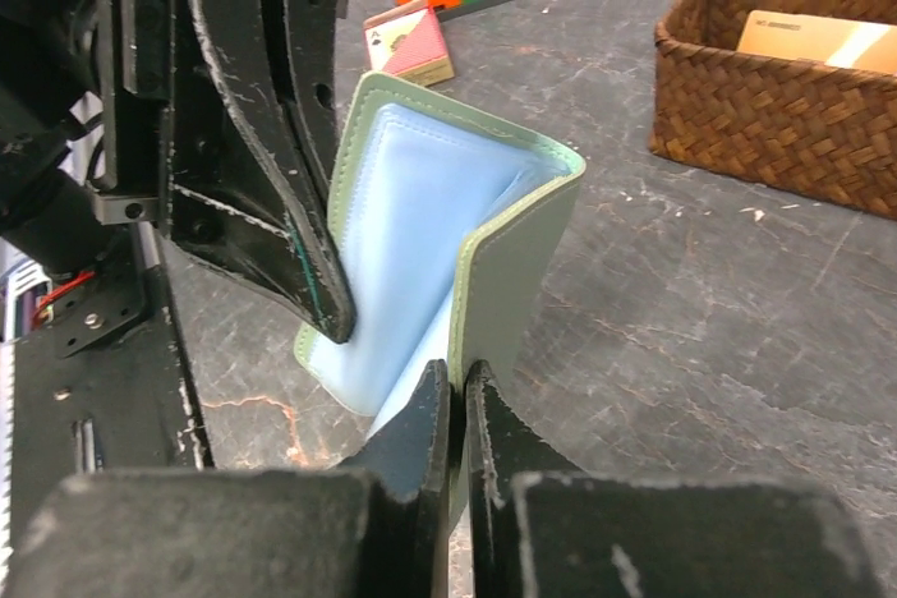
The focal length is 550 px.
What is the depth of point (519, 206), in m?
0.129
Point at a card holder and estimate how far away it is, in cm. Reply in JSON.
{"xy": [455, 185], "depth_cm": 14.6}
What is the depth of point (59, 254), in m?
0.393
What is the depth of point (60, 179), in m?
0.379
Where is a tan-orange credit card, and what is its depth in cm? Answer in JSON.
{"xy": [896, 50], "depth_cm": 29.7}
